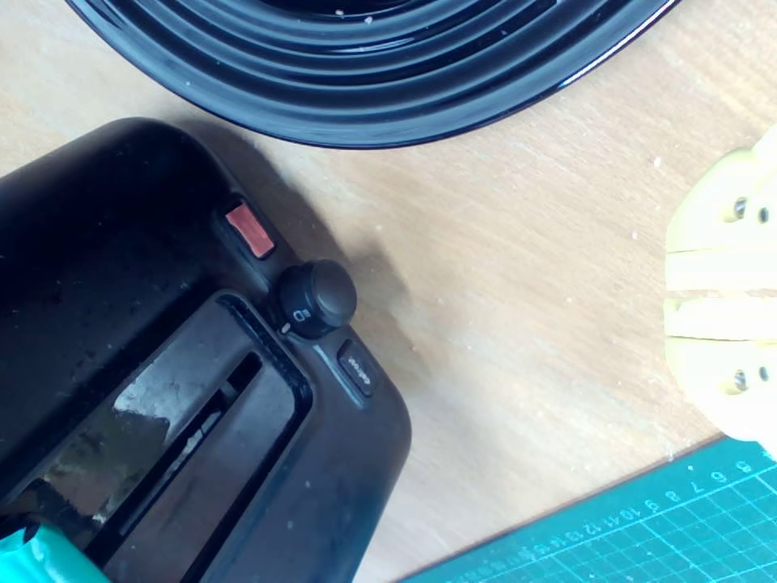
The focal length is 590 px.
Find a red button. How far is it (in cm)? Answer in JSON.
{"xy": [248, 230], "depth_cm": 28.1}
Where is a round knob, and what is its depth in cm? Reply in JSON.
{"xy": [318, 299], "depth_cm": 27.3}
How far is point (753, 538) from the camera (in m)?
0.313
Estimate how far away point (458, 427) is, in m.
0.370
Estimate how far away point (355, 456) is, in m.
0.285
